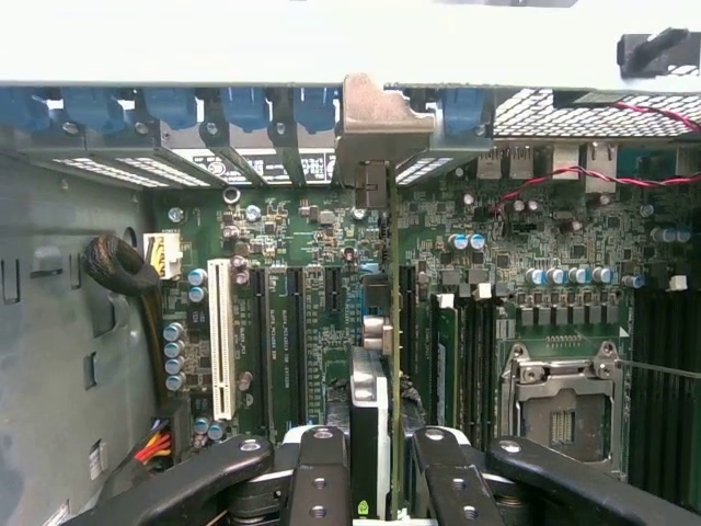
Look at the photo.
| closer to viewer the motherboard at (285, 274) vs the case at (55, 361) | The case. |
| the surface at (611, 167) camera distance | 223 mm. |
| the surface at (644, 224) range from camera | 258 mm. |
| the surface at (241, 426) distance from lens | 251 mm. |
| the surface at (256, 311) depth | 242 mm. |
